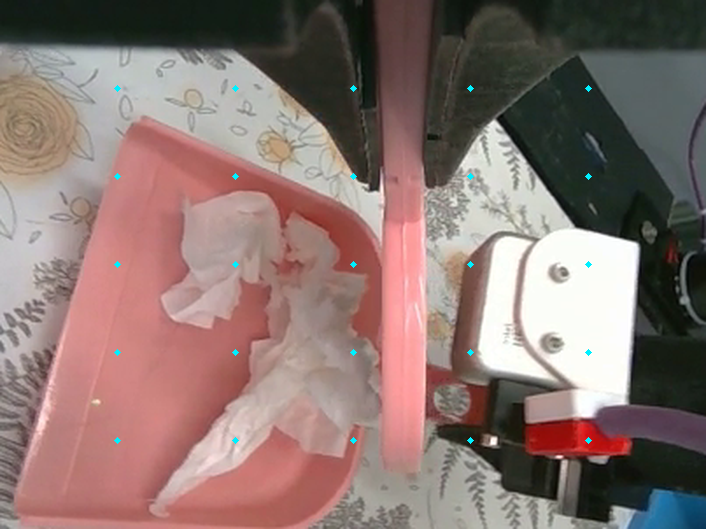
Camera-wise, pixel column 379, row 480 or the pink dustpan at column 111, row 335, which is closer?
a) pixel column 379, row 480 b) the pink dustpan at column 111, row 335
b)
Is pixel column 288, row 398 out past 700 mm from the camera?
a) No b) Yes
a)
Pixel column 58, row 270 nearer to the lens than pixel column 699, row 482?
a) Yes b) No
b)
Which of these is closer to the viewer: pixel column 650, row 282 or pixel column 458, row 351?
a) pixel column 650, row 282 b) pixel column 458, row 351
b)
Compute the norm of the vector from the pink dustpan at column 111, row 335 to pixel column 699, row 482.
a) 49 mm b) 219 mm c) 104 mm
b)
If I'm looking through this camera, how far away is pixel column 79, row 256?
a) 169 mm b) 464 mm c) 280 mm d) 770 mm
c)
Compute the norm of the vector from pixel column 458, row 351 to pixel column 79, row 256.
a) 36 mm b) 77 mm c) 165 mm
c)
